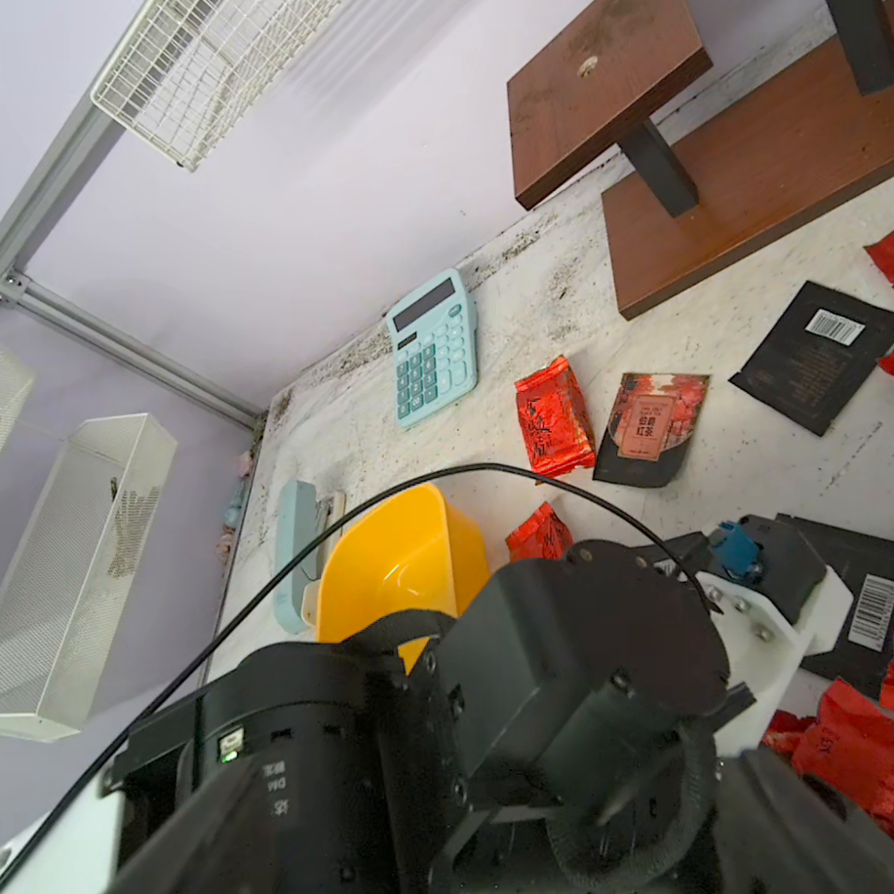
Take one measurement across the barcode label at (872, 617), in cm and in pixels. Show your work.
Real size ≈ 3.6 cm
Endpoints: (864, 645), (884, 578)
Size in pixels = √((884 - 864)² + (645 - 578)²) = 70 px
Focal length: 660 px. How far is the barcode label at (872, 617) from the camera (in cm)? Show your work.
Depth = focal length · real size / size in pixels = 660 · 3.6 / 70 = 33.9 cm
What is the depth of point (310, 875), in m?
0.159
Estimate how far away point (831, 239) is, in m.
0.472
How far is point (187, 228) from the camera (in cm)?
78.8
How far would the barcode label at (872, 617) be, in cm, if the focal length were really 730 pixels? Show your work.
Depth = focal length · real size / size in pixels = 730 · 3.6 / 70 = 37.5 cm
